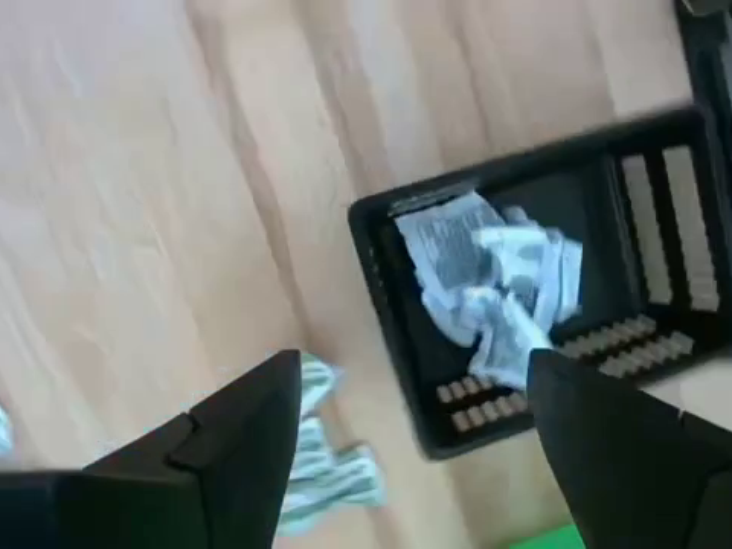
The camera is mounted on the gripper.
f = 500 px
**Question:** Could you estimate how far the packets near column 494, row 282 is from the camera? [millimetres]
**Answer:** Its depth is about 225 millimeters.

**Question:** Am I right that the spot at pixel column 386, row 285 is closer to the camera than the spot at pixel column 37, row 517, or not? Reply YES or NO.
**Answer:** NO

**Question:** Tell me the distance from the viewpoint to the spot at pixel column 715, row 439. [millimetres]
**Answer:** About 64 millimeters.

